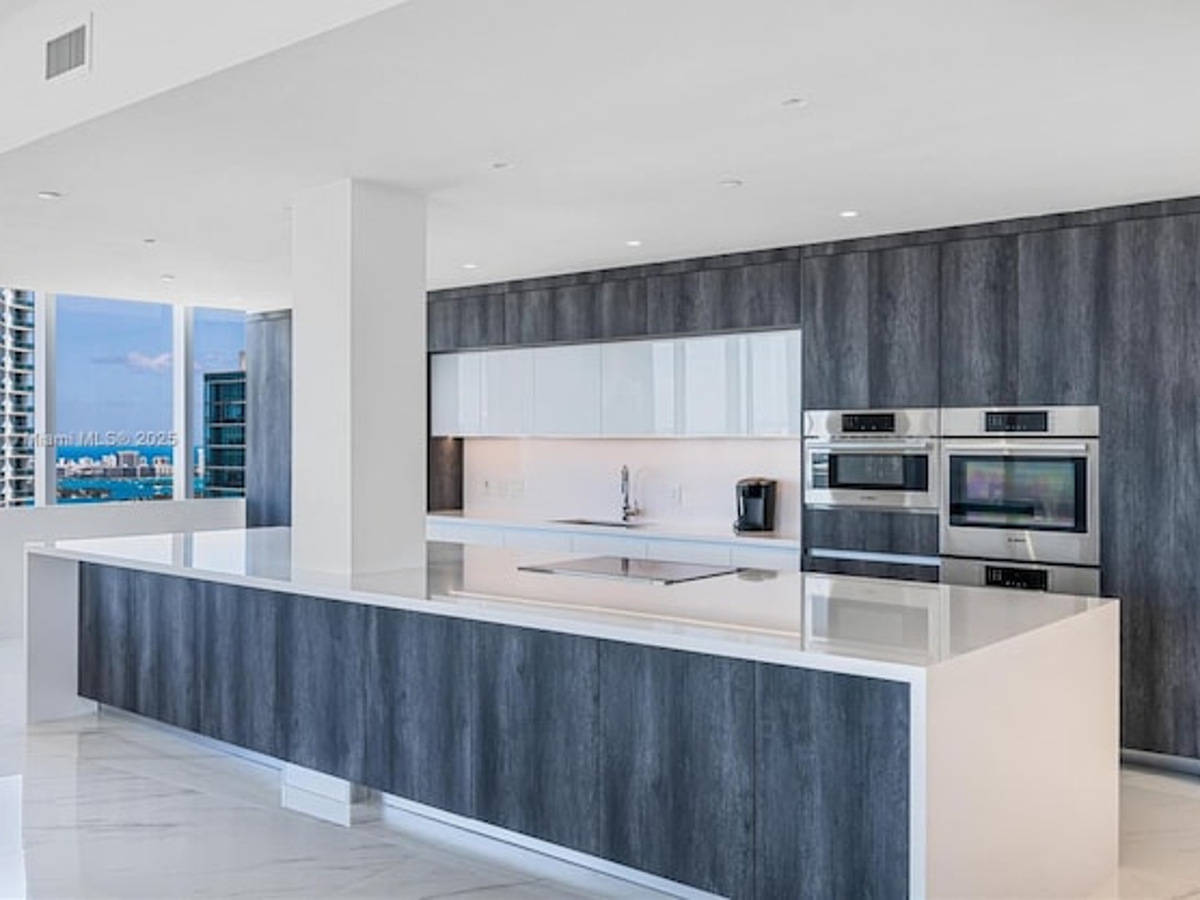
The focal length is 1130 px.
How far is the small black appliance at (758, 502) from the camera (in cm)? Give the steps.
Opposite edges: (756, 477), (756, 533)
Actual size ≈ 30.7 cm
Size in pixels = 533 - 477 = 56 px
Depth = focal length × actual size / size in pixels = 1130 × 30.7 / 56 = 619.5 cm
